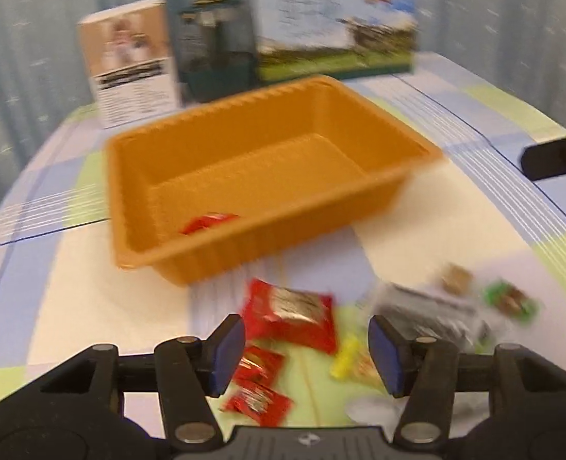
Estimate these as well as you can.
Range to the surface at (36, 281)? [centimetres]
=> 32cm
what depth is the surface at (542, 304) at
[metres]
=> 0.24m
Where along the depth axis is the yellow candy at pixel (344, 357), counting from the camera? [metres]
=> 0.23m
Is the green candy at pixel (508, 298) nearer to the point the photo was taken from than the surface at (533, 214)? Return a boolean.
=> true
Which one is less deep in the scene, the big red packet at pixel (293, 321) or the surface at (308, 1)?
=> the big red packet at pixel (293, 321)
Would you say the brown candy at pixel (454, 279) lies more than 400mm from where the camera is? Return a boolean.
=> false
